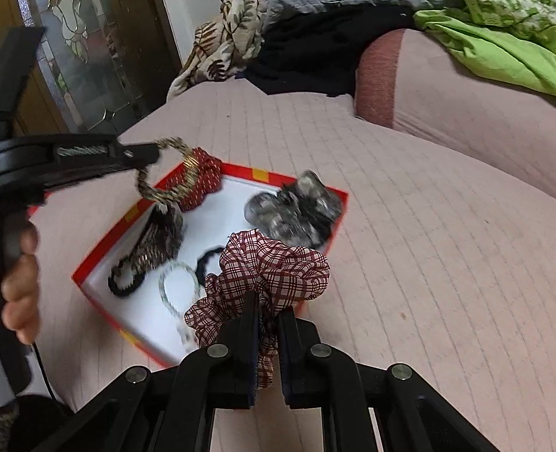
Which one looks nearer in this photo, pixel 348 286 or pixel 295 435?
pixel 295 435

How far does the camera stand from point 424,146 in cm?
42.6

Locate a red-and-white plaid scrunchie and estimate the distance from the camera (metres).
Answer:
(267, 277), 0.127 metres

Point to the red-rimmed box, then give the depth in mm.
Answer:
[96, 250], 285 mm

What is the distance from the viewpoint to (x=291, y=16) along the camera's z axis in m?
0.535

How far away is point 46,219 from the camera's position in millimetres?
406

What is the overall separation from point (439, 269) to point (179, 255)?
11.92 inches

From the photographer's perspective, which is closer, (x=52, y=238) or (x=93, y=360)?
(x=93, y=360)

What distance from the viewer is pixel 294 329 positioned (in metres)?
0.094

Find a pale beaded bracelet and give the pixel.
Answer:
[178,290]

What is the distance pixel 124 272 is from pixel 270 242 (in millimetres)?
235

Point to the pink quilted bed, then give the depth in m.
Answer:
(418, 235), 0.293 m

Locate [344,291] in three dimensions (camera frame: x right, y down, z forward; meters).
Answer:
(0.068, 0.066, 0.258)

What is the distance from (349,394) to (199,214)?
1.030 ft

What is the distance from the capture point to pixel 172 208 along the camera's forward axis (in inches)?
12.38

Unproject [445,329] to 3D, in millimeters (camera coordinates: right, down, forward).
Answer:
(171, 103, 213)

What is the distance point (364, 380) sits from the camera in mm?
68

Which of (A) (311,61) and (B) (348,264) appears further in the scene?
(A) (311,61)

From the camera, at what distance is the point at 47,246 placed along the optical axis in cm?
34.8

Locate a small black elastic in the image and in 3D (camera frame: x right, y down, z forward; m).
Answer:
(209, 259), at (-0.075, 0.037, 0.283)

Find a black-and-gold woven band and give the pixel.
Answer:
[147,250]

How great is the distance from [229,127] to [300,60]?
10.17 inches

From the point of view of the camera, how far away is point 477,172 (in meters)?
0.366
